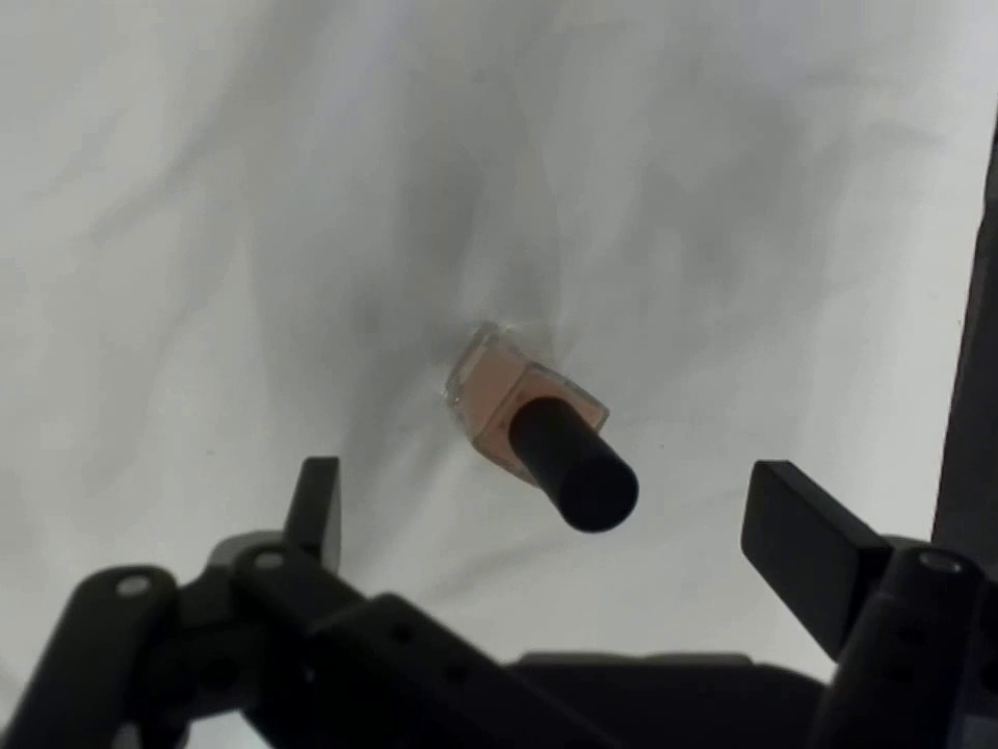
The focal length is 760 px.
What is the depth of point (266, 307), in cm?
21.3
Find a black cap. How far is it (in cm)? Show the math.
Position in the image: (576, 466)
Opposite edges: (543, 491), (600, 437)
Span in the image = sqrt((600 - 543)^2 + (491 - 437)^2) = 79 px
Real span ≈ 1.7 cm
Distance from the camera = focal length * real span / span in the image = 760 * 1.7 / 79 = 16.4 cm
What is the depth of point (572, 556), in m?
0.253
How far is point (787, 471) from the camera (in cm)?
14.9
